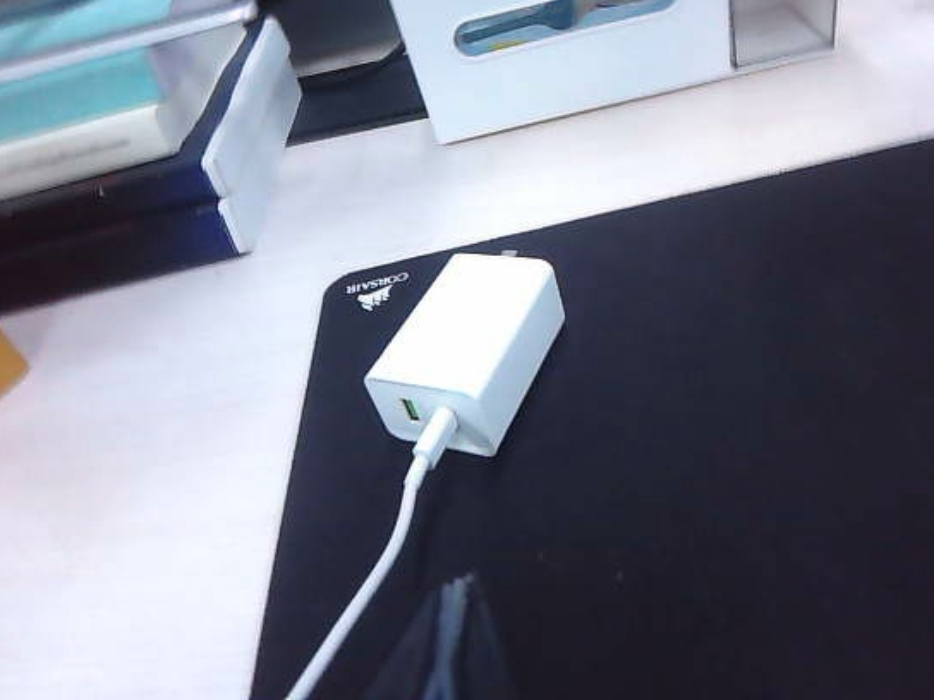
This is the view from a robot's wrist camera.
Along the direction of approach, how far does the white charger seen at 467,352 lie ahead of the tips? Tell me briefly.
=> About 14.8 cm, forward only.
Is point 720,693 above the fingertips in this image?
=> No.
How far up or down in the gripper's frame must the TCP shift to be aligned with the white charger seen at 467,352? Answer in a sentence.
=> Go 7.4 cm down.
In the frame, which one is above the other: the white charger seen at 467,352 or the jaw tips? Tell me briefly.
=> In the frame, the white charger seen at 467,352 is above the jaw tips.
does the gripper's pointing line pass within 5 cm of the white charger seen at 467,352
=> no
